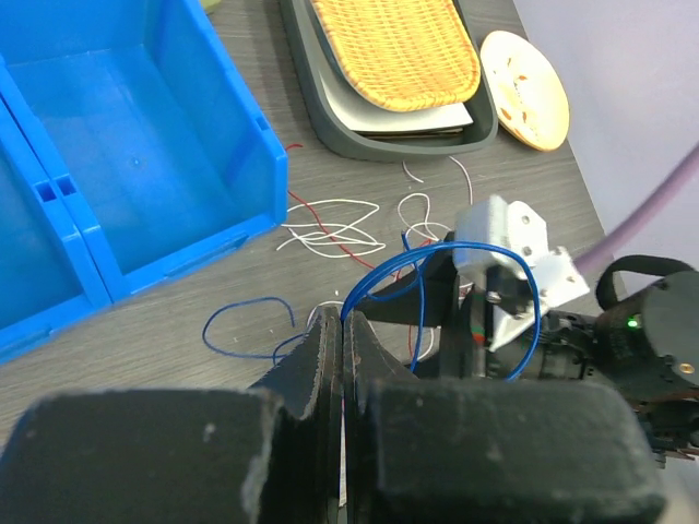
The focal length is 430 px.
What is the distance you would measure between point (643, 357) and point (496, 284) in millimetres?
76

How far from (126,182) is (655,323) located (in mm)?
392

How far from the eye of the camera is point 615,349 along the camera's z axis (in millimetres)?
218

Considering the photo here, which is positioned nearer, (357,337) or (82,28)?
(357,337)

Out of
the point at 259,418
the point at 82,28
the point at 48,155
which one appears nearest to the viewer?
the point at 259,418

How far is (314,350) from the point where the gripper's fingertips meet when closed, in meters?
0.05

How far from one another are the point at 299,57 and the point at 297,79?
0.133 ft

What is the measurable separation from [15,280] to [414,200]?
40.0 cm

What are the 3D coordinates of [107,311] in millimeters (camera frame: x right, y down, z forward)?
(-196, 38, 343)

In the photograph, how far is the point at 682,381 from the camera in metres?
0.19

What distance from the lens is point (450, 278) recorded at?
28.5 centimetres

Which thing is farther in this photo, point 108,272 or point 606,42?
point 606,42

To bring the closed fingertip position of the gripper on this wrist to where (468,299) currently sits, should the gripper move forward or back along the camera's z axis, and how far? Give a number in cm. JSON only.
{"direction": "forward", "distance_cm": 10.4}

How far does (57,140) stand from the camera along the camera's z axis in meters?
0.35

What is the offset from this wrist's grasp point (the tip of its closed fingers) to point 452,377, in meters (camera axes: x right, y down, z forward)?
(0.058, 0.042, 0.080)

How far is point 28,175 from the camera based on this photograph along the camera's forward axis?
244mm

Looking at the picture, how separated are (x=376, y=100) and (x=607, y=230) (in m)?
0.51

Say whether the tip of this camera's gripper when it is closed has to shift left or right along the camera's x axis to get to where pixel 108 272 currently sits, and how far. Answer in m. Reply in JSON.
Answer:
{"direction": "left", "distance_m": 0.155}

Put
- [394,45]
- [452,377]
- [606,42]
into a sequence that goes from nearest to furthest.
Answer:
[452,377] → [394,45] → [606,42]

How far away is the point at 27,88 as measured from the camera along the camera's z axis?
13.89 inches

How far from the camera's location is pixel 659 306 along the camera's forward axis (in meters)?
0.20

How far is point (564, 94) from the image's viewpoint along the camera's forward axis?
0.70 meters

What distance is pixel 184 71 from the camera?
371 millimetres

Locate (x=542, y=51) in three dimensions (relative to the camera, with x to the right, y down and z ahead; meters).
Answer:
(0.346, -0.384, 0.767)

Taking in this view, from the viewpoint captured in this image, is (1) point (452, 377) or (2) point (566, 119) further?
(2) point (566, 119)

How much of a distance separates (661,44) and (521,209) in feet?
2.07

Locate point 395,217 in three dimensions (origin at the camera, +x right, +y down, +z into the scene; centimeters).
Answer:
(5.3, -5.5, 50.5)
